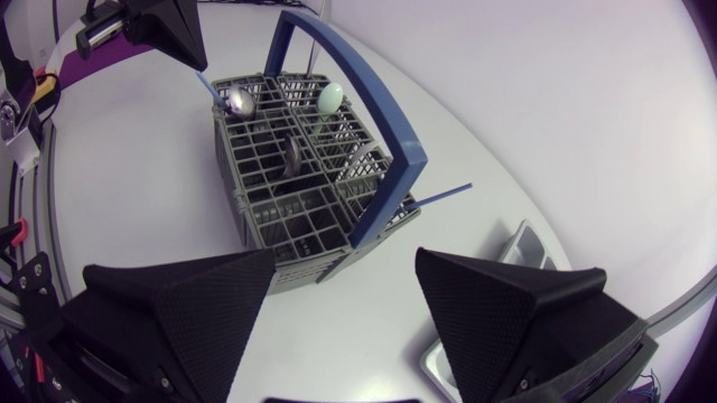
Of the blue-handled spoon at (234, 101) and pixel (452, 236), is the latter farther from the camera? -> yes
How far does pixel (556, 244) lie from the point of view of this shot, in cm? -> Depth: 52.2 cm.
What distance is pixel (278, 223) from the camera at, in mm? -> 174 mm, roughly.
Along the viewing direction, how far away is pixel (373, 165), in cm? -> The depth is 24.0 cm.
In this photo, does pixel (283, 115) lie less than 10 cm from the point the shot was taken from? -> no
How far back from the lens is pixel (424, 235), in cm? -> 37.5 cm.
